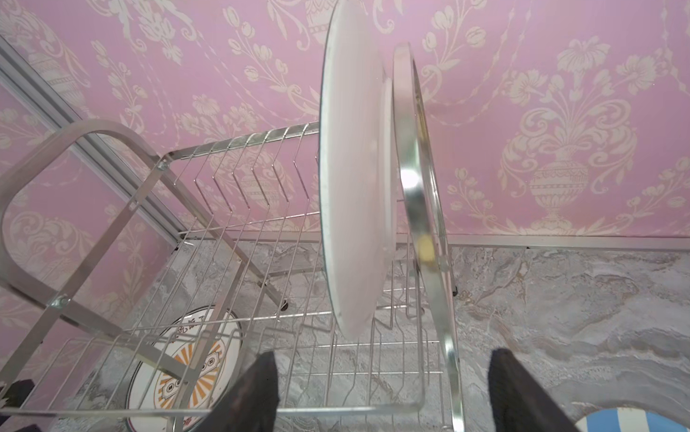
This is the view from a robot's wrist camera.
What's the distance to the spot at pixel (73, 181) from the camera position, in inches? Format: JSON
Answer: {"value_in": 27.7}
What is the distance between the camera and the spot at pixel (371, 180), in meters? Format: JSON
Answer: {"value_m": 0.150}
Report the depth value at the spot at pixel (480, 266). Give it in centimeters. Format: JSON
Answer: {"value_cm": 54.1}
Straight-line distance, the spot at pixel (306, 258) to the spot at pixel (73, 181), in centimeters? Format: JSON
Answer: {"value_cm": 49.2}
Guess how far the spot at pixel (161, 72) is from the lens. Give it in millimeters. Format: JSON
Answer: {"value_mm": 532}
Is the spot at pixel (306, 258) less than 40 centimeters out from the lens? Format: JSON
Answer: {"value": false}
